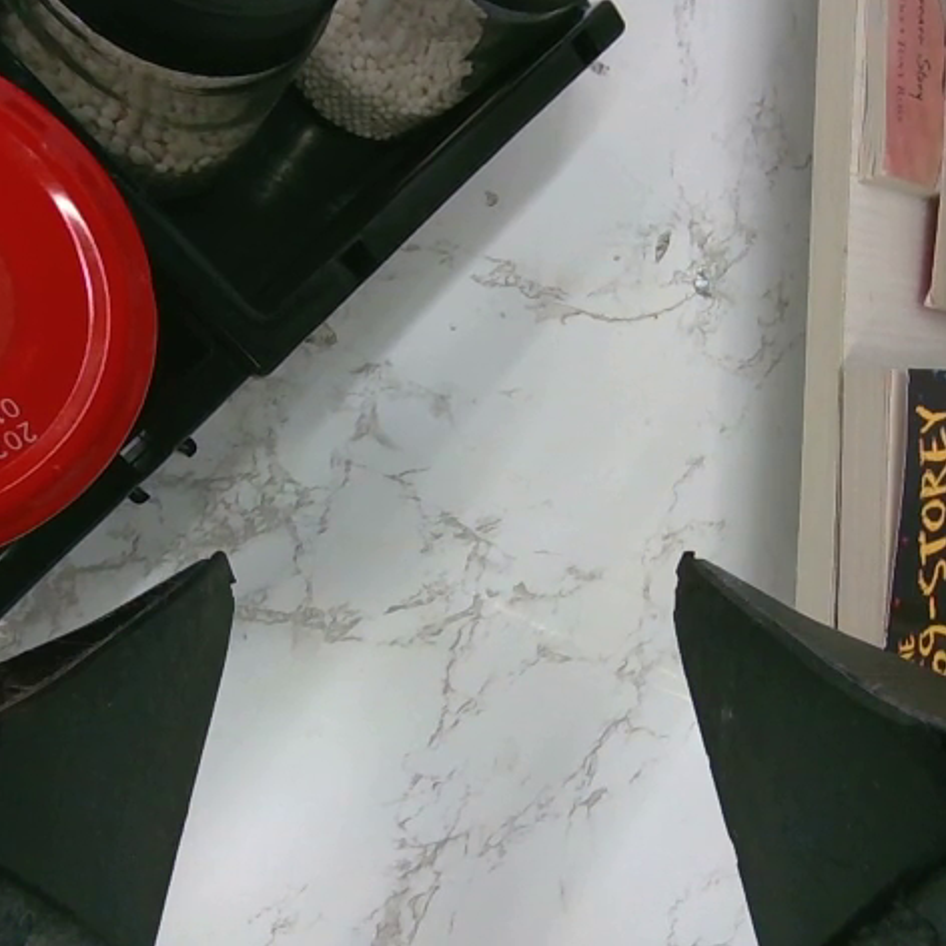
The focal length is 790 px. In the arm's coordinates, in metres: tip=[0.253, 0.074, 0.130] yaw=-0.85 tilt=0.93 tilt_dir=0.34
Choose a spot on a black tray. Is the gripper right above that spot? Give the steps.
Black tray: pixel (257, 257)
Spot straight below the gripper: (286, 526)
Gap right in the image ≈ -0.010 m
Gap up in the image ≈ 0.084 m
Image right, in the arm's axes = (cos(yaw), sin(yaw)) = (cos(-0.85), sin(-0.85)) = (0.660, -0.751)
Image up, in the arm's axes = (-sin(yaw), cos(yaw)) = (0.751, 0.660)
Move = gap right × image right + gap up × image up = -0.010 × (0.660, -0.751) + 0.084 × (0.751, 0.660) = (0.056, 0.063) m
Target = tip + move = (0.253, 0.074) + (0.056, 0.063) = (0.309, 0.137) m
Length of the move = √(0.056² + 0.063²) = 0.084 m
Lined up (within 0.02 m)? 0.084 ≥ 0.02, so no
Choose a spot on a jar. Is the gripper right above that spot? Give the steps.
Jar: pixel (399, 53)
Spot straight below the gripper: (286, 526)
Gap right in the image ≈ 0.016 m
Gap up in the image ≈ 0.131 m
Image right, in the arm's axes = (cos(yaw), sin(yaw)) = (cos(-0.85), sin(-0.85)) = (0.660, -0.751)
Image up, in the arm's axes = (-sin(yaw), cos(yaw)) = (0.751, 0.660)
Move = gap right × image right + gap up × image up = 0.016 × (0.660, -0.751) + 0.131 × (0.751, 0.660) = (0.109, 0.074) m
Target = tip + move = (0.253, 0.074) + (0.109, 0.074) = (0.362, 0.148) m
Length of the move = √(0.109² + 0.074²) = 0.132 m
Lined up (within 0.02 m)? 0.132 ≥ 0.02, so no
